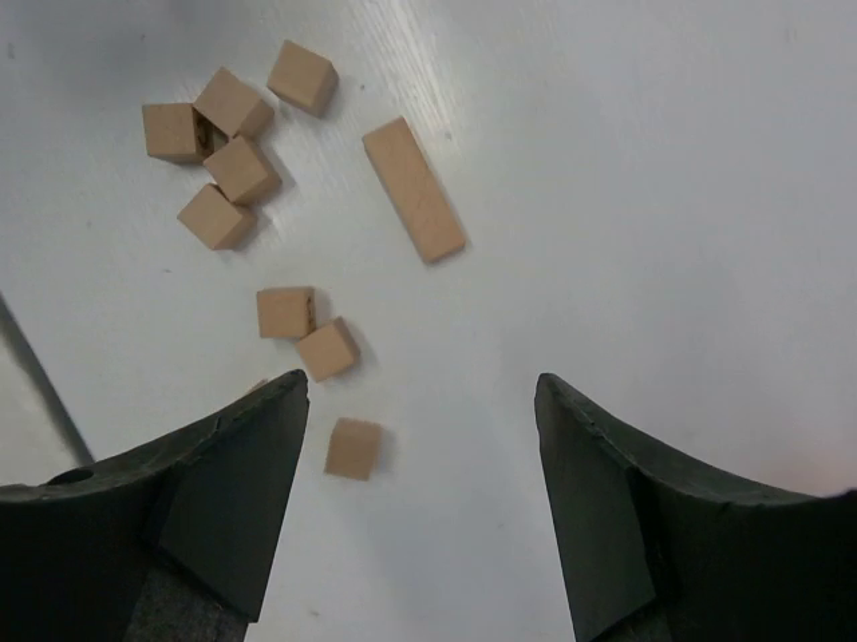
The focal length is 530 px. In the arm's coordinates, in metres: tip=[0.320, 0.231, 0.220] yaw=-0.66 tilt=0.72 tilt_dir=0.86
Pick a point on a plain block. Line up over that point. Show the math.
Plain block: pixel (328, 351)
Where the gripper would land: (422, 296)
Offset right in the picture ≈ -0.059 m
Offset up in the picture ≈ -0.032 m
Picture right, in the arm's axes = (cos(yaw), sin(yaw)) = (cos(-0.66), sin(-0.66)) = (0.790, -0.613)
Picture up, in the arm's axes = (-sin(yaw), cos(yaw)) = (0.613, 0.790)
Move = offset right · picture right + offset up · picture up = -0.059 · (0.790, -0.613) + (-0.032) · (0.613, 0.790) = (-0.066, 0.011) m
Target = tip + move = (0.320, 0.231) + (-0.066, 0.011) = (0.254, 0.242) m
Distance to move = √((-0.066)² + 0.011²) = 0.067 m
Lined up before the move (within 0.02 m)? 0.067 ≥ 0.02, so no
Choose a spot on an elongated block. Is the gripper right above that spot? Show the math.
Elongated block: pixel (409, 181)
Where the gripper would land: (422, 296)
Offset right in the picture ≈ -0.007 m
Offset up in the picture ≈ 0.074 m
Picture right, in the arm's axes = (cos(yaw), sin(yaw)) = (cos(-0.66), sin(-0.66)) = (0.790, -0.613)
Picture up, in the arm's axes = (-sin(yaw), cos(yaw)) = (0.613, 0.790)
Move = offset right · picture right + offset up · picture up = -0.007 · (0.790, -0.613) + 0.074 · (0.613, 0.790) = (0.040, 0.063) m
Target = tip + move = (0.320, 0.231) + (0.040, 0.063) = (0.360, 0.294) m
Distance to move = √(0.040² + 0.063²) = 0.075 m
Lined up (within 0.02 m)? 0.075 ≥ 0.02, so no
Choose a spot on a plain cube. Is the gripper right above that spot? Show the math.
Plain cube: pixel (287, 308)
Where the gripper would land: (422, 296)
Offset right in the picture ≈ -0.083 m
Offset up in the picture ≈ -0.004 m
Picture right, in the arm's axes = (cos(yaw), sin(yaw)) = (cos(-0.66), sin(-0.66)) = (0.790, -0.613)
Picture up, in the arm's axes = (-sin(yaw), cos(yaw)) = (0.613, 0.790)
Move = offset right · picture right + offset up · picture up = -0.083 · (0.790, -0.613) + (-0.004) · (0.613, 0.790) = (-0.068, 0.048) m
Target = tip + move = (0.320, 0.231) + (-0.068, 0.048) = (0.252, 0.279) m
Distance to move = √((-0.068)² + 0.048²) = 0.083 m
Lined up (within 0.02 m)? 0.083 ≥ 0.02, so no
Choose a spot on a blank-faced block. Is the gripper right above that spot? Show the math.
Blank-faced block: pixel (304, 79)
Where the gripper would land: (422, 296)
Offset right in the picture ≈ -0.068 m
Offset up in the picture ≈ 0.131 m
Picture right, in the arm's axes = (cos(yaw), sin(yaw)) = (cos(-0.66), sin(-0.66)) = (0.790, -0.613)
Picture up, in the arm's axes = (-sin(yaw), cos(yaw)) = (0.613, 0.790)
Move = offset right · picture right + offset up · picture up = -0.068 · (0.790, -0.613) + 0.131 · (0.613, 0.790) = (0.027, 0.145) m
Target = tip + move = (0.320, 0.231) + (0.027, 0.145) = (0.347, 0.376) m
Distance to move = √(0.027² + 0.145²) = 0.147 m
Lined up (within 0.02 m)? 0.147 ≥ 0.02, so no
